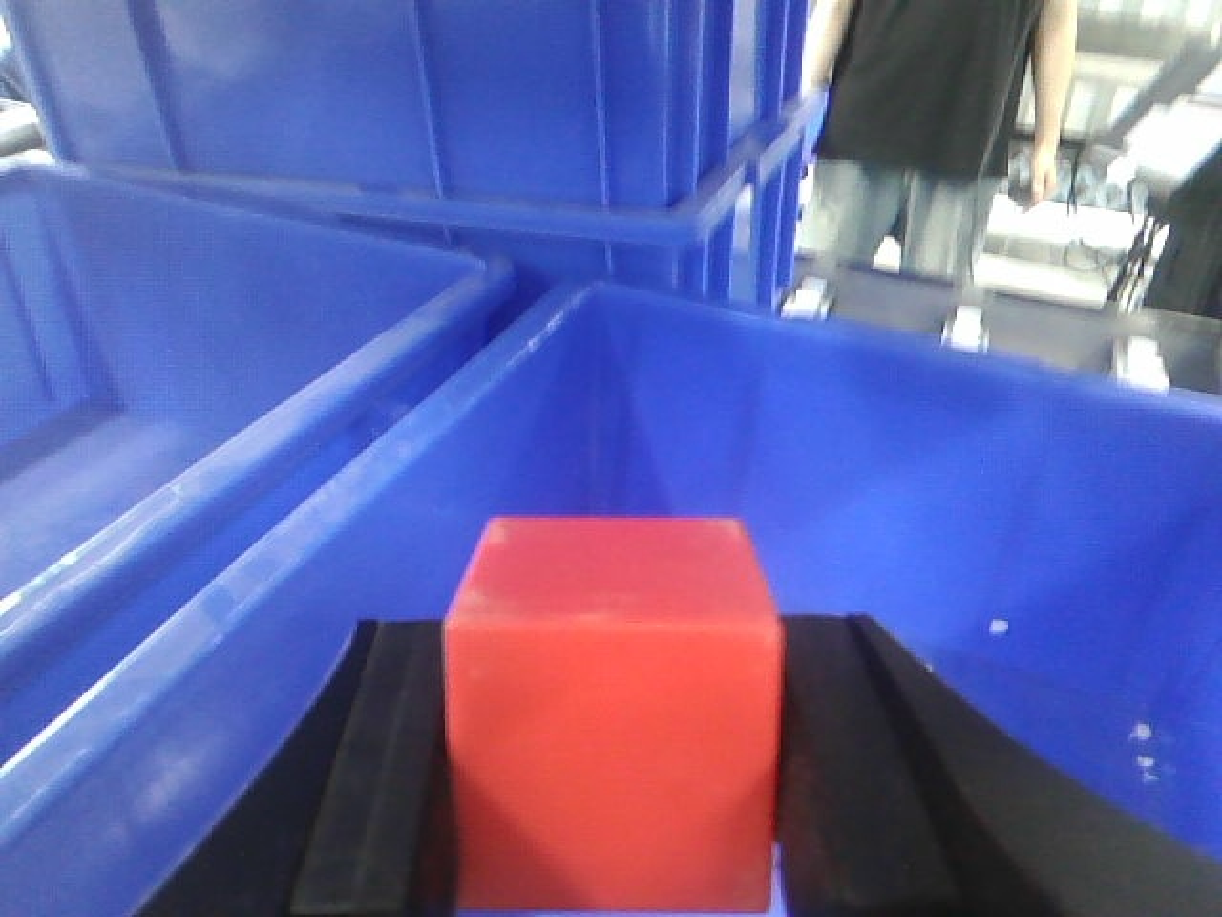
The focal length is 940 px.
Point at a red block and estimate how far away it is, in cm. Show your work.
Pixel: (615, 709)
Endpoints: (445, 715), (781, 715)
Span in the image = 781 - 445 = 336 px
True span ≈ 3.4 cm
Depth = focal length · true span / span in the image = 940 · 3.4 / 336 = 9.5 cm
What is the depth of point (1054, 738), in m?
0.46
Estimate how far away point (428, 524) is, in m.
0.36
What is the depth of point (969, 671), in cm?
49.1
